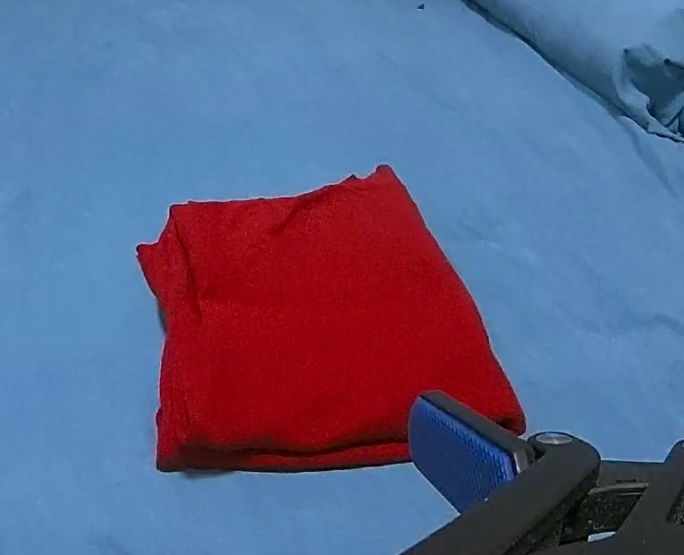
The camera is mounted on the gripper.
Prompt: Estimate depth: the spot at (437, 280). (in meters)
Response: about 0.492 meters

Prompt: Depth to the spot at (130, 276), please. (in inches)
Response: about 18.9 inches

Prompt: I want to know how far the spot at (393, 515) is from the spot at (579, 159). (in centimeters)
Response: about 53.7 centimeters

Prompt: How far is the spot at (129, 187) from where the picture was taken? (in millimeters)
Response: about 574 millimeters

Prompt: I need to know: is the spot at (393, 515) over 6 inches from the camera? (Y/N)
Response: Y

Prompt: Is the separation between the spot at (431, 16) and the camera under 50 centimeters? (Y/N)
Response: N

